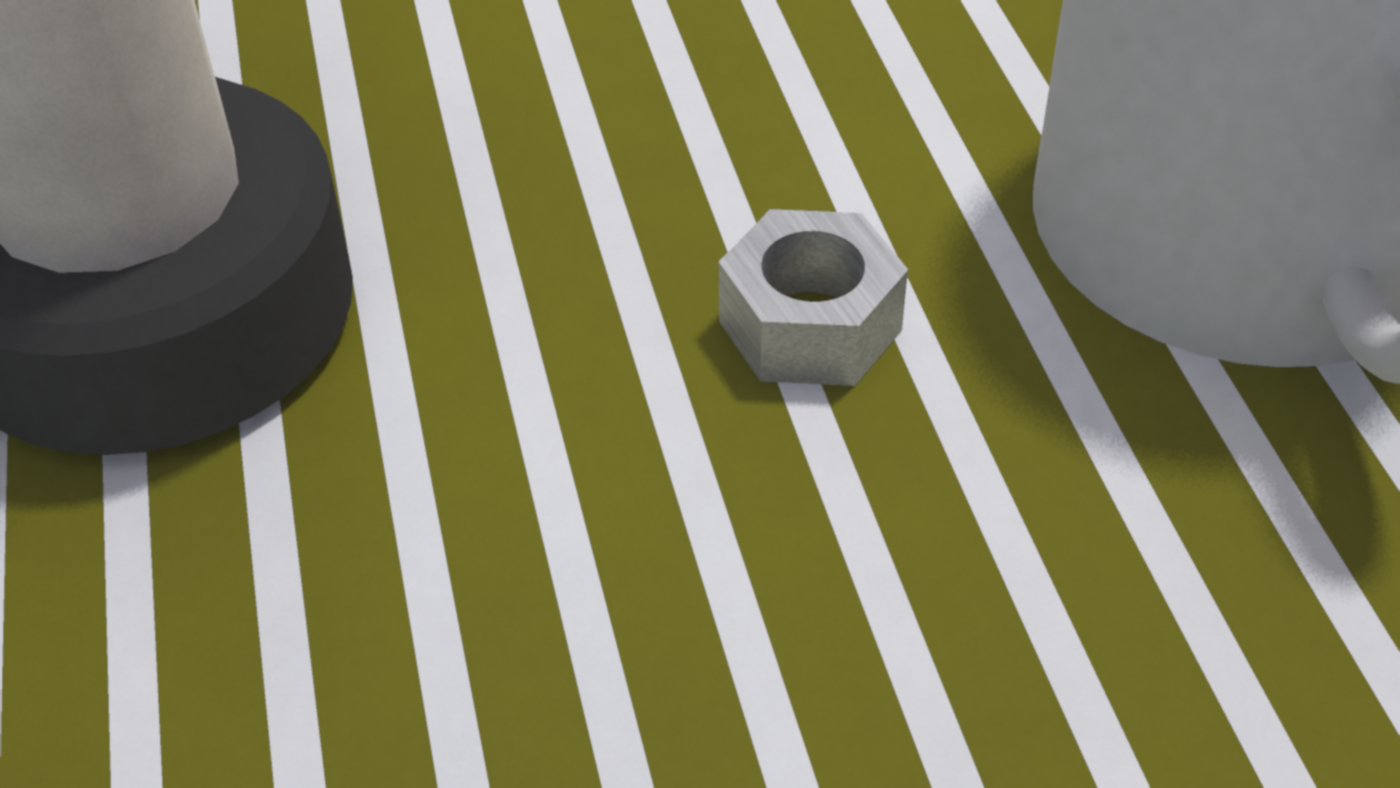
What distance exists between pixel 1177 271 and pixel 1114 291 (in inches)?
0.69

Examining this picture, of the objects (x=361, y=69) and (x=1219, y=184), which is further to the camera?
(x=361, y=69)

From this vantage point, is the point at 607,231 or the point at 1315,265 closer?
the point at 1315,265

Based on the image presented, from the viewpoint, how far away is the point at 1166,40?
0.312 m

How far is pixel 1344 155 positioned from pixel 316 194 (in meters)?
0.188

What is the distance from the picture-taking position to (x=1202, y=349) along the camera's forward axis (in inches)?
13.86

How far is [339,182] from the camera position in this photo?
39.3 centimetres

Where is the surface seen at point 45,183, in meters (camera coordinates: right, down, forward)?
(-0.113, -0.036, 0.308)

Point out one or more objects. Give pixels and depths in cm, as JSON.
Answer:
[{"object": "nut", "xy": [818, 267], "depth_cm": 36.2}]

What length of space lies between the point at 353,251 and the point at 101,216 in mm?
71

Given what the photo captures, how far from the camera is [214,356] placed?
326 mm

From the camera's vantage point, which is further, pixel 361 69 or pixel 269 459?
pixel 361 69

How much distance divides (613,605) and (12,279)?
0.407ft

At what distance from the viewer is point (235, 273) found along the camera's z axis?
0.323 meters

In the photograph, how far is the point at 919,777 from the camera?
0.290 meters

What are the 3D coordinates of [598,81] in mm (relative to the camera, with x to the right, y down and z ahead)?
(-24, -73, 416)

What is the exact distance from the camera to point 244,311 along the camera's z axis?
324 mm

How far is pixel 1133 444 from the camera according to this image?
33.8 cm
